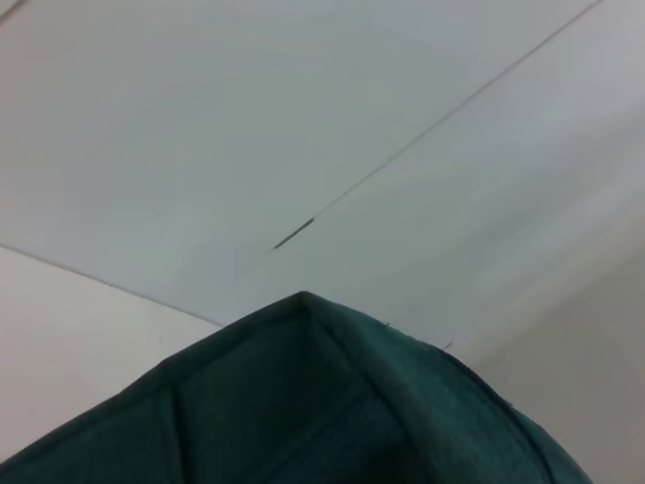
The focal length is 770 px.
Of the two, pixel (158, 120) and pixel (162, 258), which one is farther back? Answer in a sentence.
As for pixel (158, 120) and pixel (162, 258), the farther away is pixel (162, 258).
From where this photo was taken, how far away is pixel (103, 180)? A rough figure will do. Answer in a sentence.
Seen from the camera, pixel (103, 180) lies at a depth of 48 cm.
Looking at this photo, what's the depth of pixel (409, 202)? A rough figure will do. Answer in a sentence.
The camera depth at pixel (409, 202) is 77 cm.
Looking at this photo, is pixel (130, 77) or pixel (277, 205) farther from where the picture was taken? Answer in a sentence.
Between pixel (277, 205) and pixel (130, 77), the one that lies farther from the camera is pixel (277, 205).
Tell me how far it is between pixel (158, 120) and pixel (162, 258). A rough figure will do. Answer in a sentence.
The distance separating pixel (158, 120) and pixel (162, 258) is roughly 17 cm.
